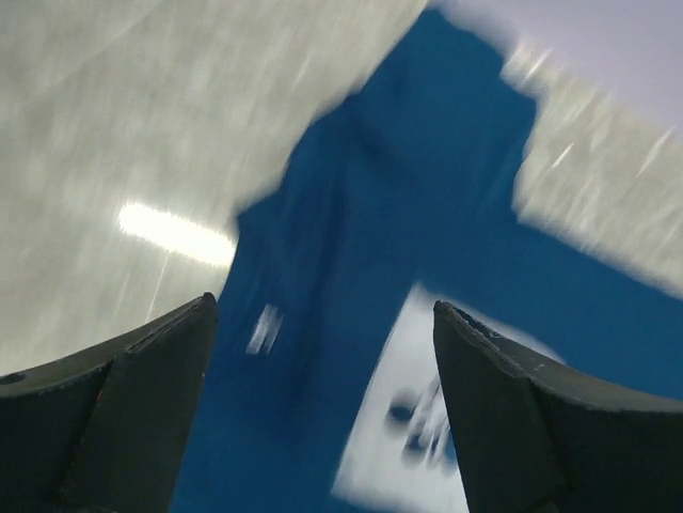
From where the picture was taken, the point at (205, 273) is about 32.6 cm away.
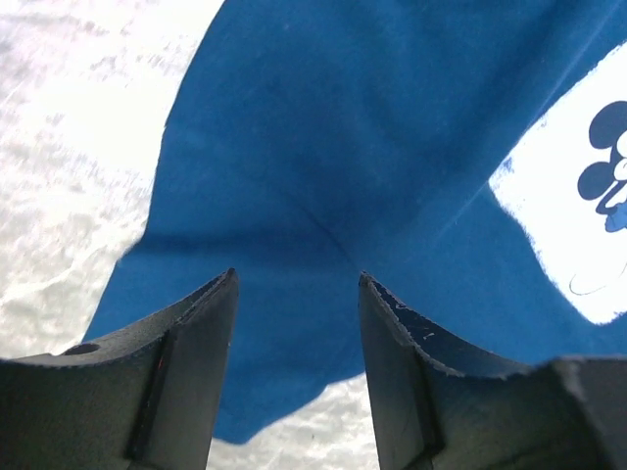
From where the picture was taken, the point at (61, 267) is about 21.4 cm away.
